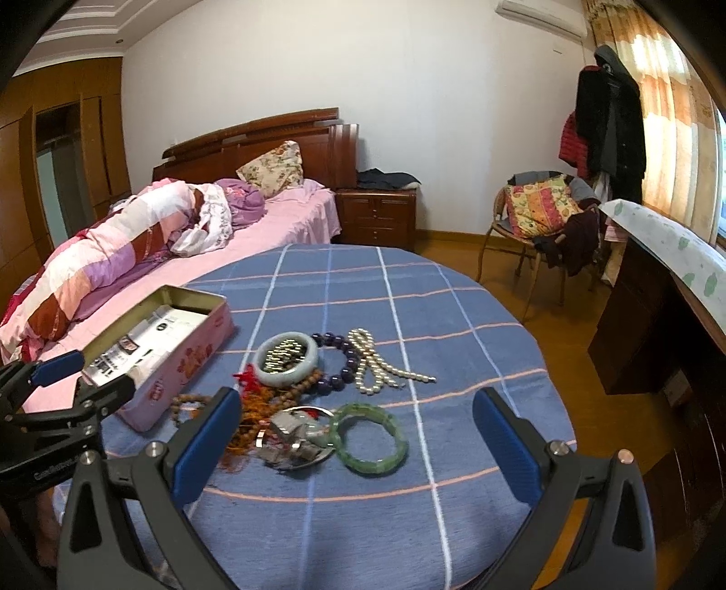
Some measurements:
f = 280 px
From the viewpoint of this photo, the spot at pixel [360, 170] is 76.6 in away.
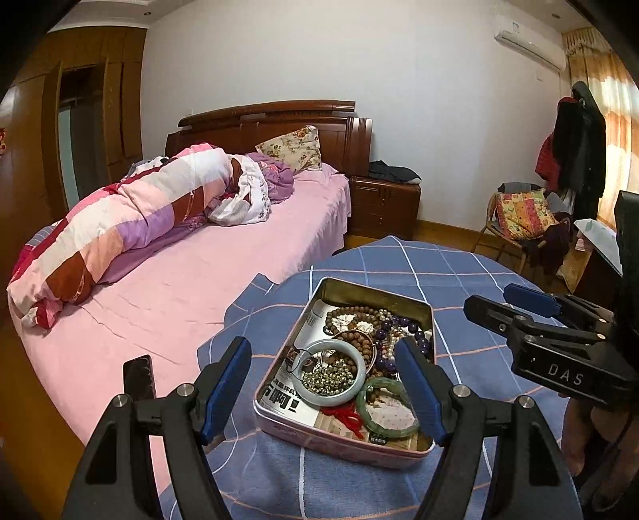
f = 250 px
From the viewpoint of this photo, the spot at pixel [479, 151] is 63.7 in away.
